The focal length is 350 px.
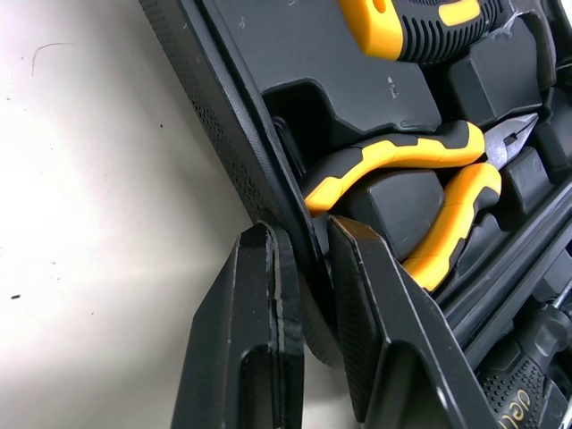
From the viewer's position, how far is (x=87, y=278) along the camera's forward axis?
8.9 centimetres

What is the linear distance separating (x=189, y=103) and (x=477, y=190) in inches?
4.15

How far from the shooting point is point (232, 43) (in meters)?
0.08

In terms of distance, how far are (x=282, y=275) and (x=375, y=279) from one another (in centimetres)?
1.8

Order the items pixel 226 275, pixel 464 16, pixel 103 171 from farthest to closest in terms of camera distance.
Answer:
pixel 464 16
pixel 103 171
pixel 226 275

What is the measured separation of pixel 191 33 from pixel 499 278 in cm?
12.6

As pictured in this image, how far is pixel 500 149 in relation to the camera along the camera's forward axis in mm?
143

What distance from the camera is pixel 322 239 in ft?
0.30

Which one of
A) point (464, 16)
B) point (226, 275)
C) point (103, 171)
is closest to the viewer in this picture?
point (226, 275)

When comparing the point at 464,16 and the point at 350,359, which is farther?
the point at 464,16

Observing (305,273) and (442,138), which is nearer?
(305,273)

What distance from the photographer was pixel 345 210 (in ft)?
0.36

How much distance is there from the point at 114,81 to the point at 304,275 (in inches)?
3.05

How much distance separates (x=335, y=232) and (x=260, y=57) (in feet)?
0.16

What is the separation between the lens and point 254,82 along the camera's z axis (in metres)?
0.08

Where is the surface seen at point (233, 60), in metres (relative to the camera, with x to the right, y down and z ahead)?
(-0.012, -0.035, 0.081)

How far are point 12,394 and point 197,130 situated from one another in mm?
81

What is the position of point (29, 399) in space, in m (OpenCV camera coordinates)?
(-0.058, 0.043, 0.078)

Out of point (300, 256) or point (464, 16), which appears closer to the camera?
point (300, 256)

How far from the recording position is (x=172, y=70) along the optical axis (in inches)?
4.31

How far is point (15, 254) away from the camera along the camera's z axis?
83mm

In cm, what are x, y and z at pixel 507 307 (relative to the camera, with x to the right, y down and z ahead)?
(7.9, 3.4, 12.3)

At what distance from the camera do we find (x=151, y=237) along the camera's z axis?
9.8 cm
